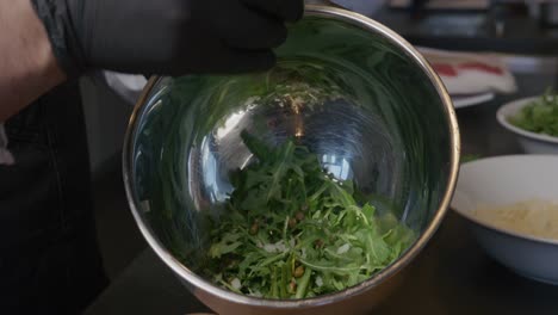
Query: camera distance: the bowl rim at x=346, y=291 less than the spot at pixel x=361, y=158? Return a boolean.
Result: True
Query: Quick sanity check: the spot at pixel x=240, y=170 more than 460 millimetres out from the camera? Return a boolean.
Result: True
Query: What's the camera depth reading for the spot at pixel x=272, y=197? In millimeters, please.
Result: 918 millimetres.
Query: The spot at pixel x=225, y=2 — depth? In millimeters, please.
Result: 767 millimetres.
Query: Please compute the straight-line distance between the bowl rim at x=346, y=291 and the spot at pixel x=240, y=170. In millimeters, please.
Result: 214 millimetres.
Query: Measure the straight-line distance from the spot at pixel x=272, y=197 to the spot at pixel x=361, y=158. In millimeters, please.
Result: 90 millimetres.
